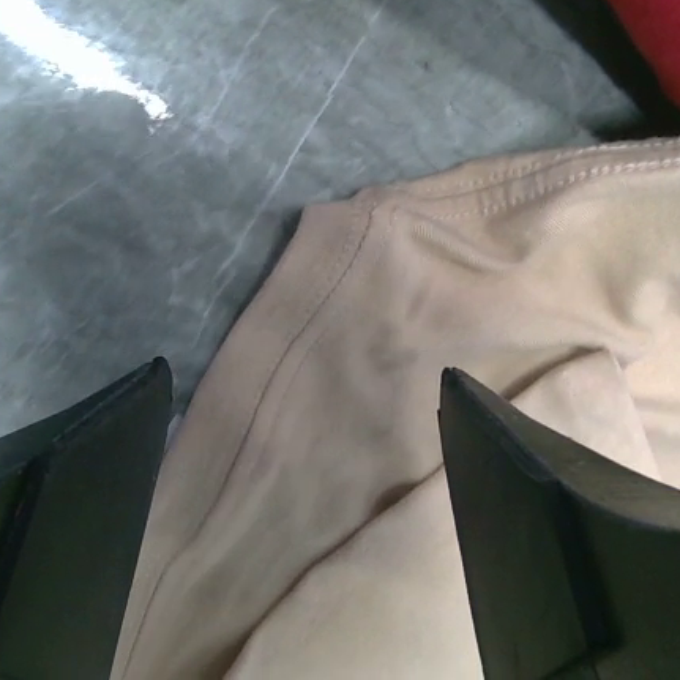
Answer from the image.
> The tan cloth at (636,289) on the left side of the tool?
Nope
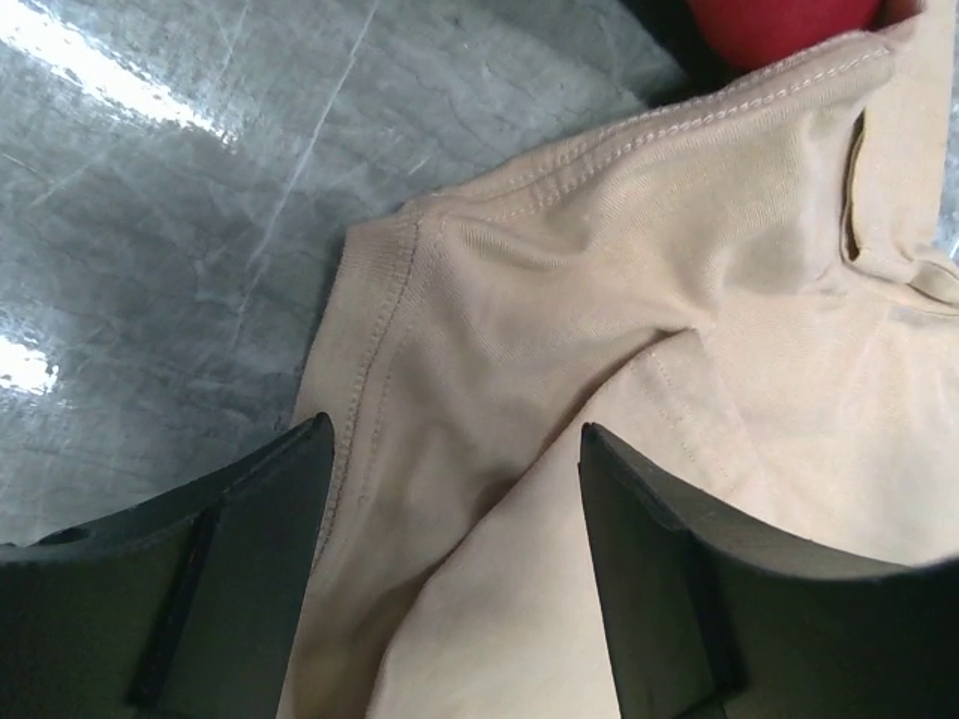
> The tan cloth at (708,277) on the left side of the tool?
Nope
